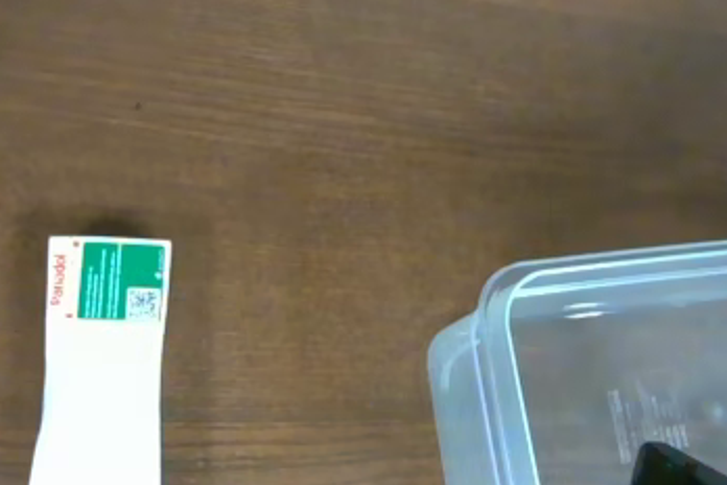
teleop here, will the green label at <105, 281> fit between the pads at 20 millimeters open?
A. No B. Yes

A

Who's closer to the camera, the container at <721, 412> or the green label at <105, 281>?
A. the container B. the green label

B

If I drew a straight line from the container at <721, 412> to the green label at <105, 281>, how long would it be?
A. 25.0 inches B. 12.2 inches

B

